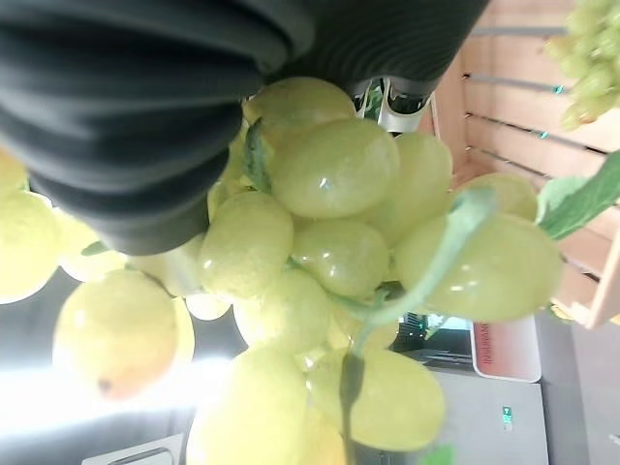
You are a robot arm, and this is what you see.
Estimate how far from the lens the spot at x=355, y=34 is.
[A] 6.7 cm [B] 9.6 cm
[A]
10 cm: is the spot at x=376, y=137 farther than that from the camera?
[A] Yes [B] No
[B]
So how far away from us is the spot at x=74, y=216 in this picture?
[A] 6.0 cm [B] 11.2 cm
[A]
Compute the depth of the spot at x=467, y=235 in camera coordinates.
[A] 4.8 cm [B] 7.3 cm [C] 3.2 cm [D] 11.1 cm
[B]
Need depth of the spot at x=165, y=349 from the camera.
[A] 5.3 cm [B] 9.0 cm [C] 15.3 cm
[B]
